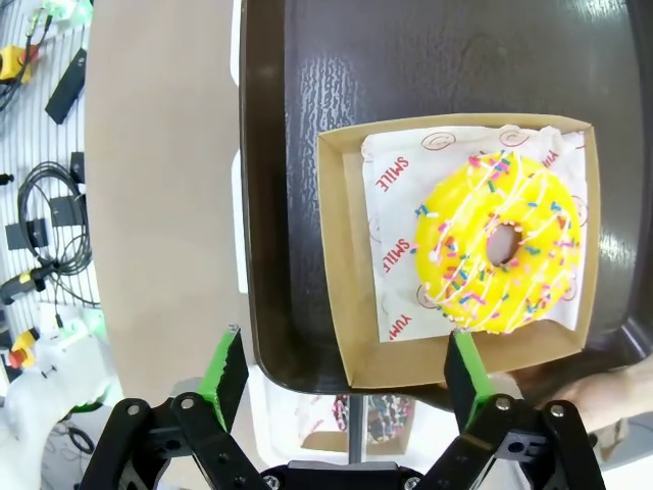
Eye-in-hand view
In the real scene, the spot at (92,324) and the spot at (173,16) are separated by 0.593 m, point to point.
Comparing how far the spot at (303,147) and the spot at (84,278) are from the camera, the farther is the spot at (84,278).
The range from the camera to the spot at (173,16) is 0.380 m.
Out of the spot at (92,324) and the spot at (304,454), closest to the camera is the spot at (304,454).
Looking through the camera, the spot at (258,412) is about 0.453 m away.
